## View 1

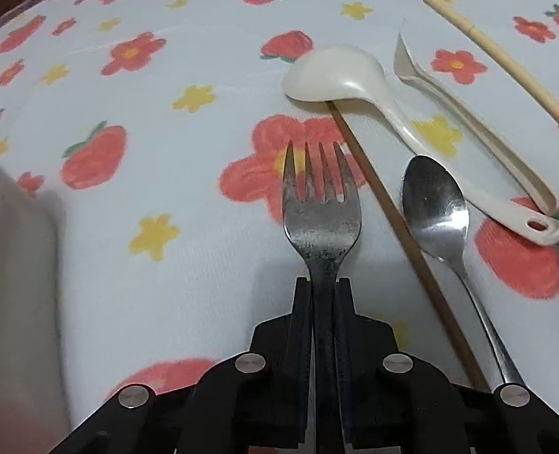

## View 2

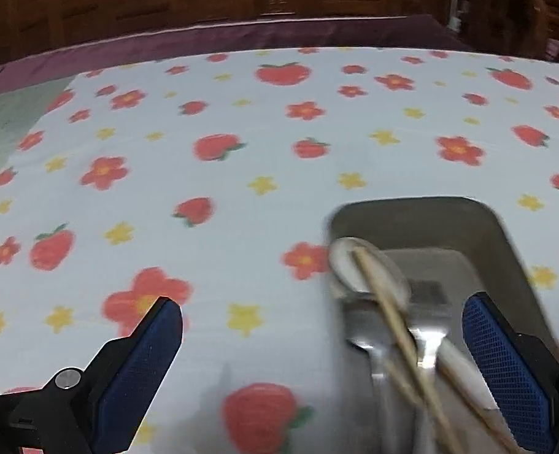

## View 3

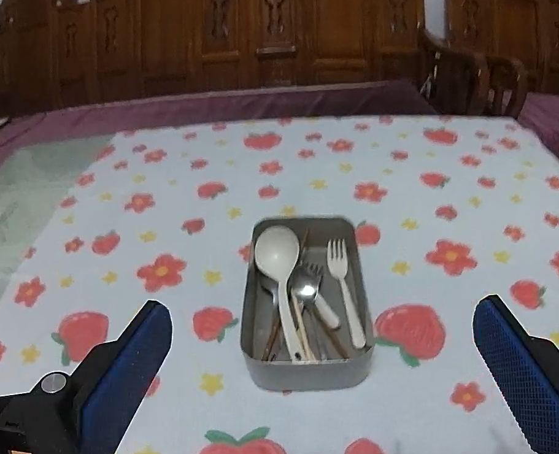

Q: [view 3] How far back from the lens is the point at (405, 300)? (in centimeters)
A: 42.0 cm
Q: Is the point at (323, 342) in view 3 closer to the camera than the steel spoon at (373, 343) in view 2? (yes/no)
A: no
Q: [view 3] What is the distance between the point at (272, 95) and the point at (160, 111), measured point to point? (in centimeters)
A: 41.4 cm
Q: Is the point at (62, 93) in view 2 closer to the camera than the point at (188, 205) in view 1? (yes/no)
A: no
